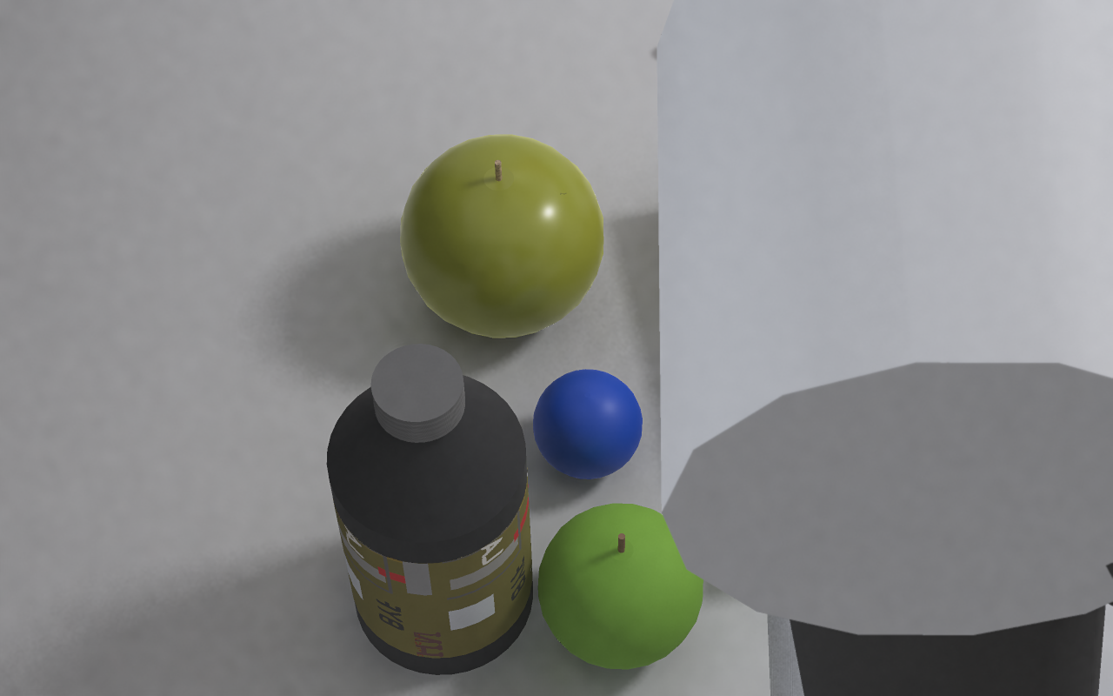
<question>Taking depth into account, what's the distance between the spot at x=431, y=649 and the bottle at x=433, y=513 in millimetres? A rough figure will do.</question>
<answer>approx. 91 millimetres</answer>
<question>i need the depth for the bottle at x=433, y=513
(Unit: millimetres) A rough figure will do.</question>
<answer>approx. 713 millimetres</answer>
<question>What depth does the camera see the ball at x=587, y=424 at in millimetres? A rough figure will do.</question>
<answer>approx. 817 millimetres</answer>
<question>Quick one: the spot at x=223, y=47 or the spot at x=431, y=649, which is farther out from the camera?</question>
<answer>the spot at x=223, y=47</answer>
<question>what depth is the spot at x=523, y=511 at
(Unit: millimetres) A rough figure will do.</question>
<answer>approx. 748 millimetres</answer>
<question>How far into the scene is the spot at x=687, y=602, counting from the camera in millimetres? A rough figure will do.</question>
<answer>approx. 774 millimetres</answer>
